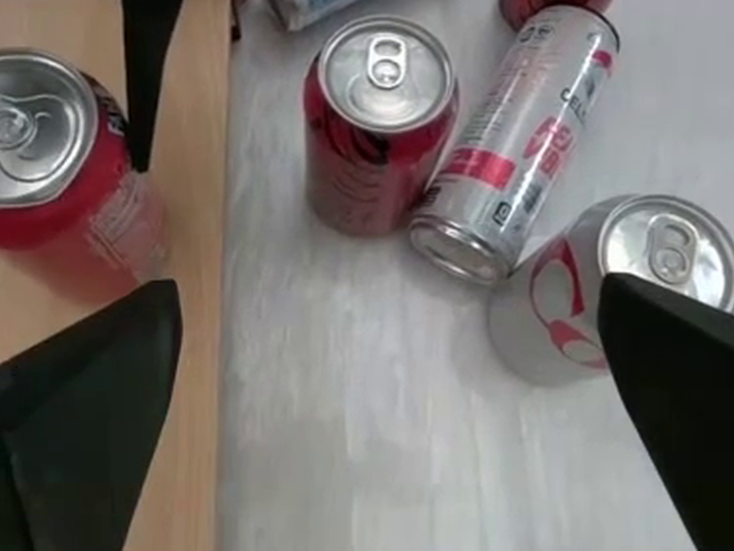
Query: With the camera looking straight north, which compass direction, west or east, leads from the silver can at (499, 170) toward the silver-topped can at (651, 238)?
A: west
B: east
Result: B
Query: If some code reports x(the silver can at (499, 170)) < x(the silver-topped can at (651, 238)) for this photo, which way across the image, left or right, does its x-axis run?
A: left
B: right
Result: B
